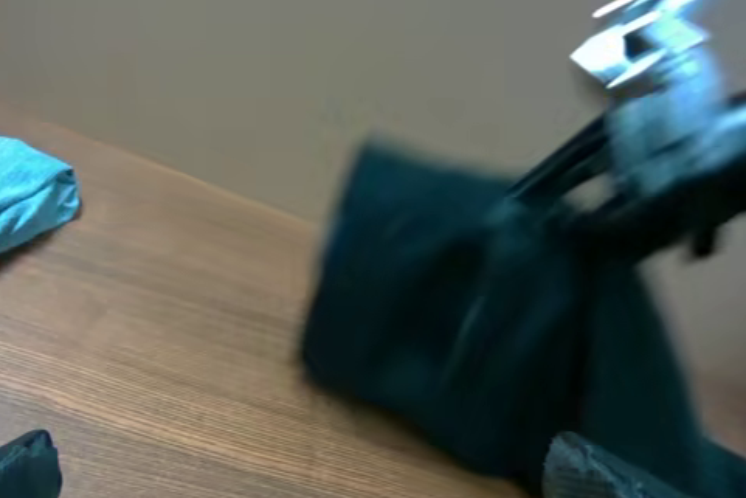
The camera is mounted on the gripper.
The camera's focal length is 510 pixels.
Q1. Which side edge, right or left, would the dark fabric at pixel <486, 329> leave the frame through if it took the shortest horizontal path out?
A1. Right

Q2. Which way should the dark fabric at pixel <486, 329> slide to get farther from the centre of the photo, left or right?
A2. Right

